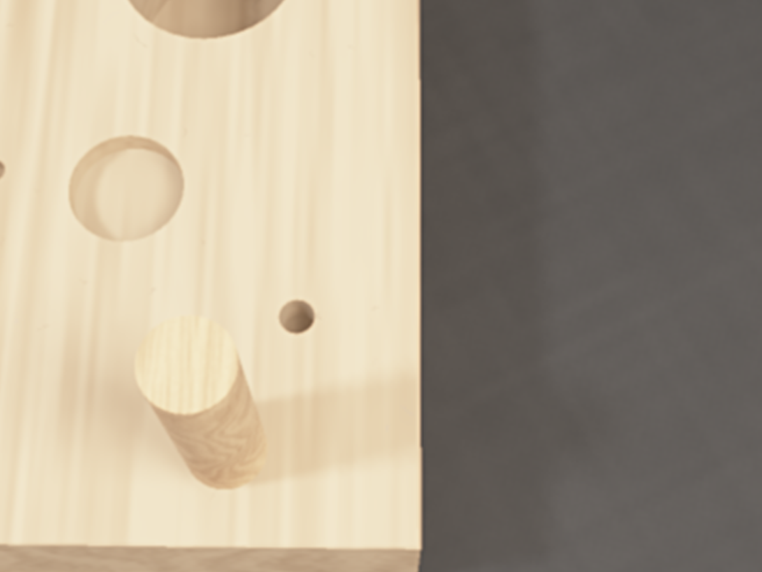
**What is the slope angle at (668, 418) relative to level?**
0 degrees

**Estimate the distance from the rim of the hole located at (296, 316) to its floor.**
0.8 centimeters

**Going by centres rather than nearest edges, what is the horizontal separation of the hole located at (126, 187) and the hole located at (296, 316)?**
4.2 centimeters

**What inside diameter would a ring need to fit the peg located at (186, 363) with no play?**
1.5 centimeters

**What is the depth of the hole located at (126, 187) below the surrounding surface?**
0.5 centimeters

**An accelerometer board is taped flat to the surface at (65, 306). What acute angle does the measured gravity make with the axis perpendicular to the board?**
0 degrees

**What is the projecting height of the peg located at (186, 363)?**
4.8 centimeters

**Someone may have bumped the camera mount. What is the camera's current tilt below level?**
68 degrees

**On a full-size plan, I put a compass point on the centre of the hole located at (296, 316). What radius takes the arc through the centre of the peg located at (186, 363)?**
2.8 centimeters

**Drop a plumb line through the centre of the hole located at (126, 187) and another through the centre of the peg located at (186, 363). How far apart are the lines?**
5.5 centimeters

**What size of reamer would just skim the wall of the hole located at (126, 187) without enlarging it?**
2.2 centimeters

